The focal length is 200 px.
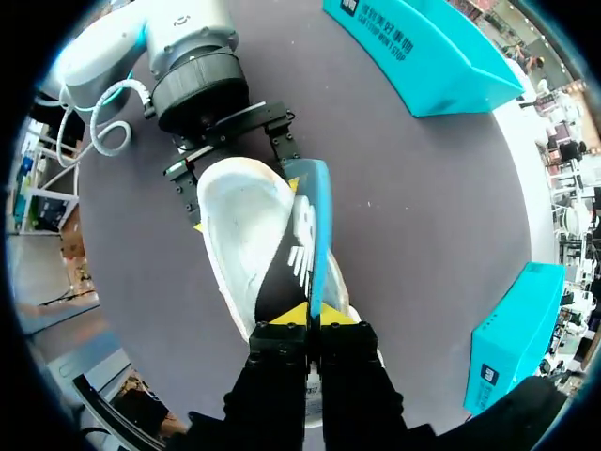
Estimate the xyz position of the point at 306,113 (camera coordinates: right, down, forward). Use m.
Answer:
(-0.010, -0.153, 0.225)

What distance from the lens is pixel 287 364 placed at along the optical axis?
65 millimetres

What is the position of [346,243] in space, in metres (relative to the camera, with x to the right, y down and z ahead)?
(0.037, 0.015, 0.230)

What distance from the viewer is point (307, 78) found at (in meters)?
0.225

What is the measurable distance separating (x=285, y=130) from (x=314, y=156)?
65 millimetres

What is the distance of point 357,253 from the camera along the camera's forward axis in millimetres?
232

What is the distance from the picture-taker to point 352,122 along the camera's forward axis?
9.13 inches

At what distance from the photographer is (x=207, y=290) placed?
0.692ft

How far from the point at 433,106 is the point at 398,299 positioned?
281 millimetres

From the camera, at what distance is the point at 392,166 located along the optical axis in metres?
0.238

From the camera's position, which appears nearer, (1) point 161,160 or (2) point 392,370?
(1) point 161,160

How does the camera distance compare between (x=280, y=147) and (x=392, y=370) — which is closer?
(x=280, y=147)

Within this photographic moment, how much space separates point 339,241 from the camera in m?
0.229

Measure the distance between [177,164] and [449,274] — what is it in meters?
0.374

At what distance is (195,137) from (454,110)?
39.1cm

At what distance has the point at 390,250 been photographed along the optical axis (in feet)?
0.777

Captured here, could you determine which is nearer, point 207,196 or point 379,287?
point 207,196
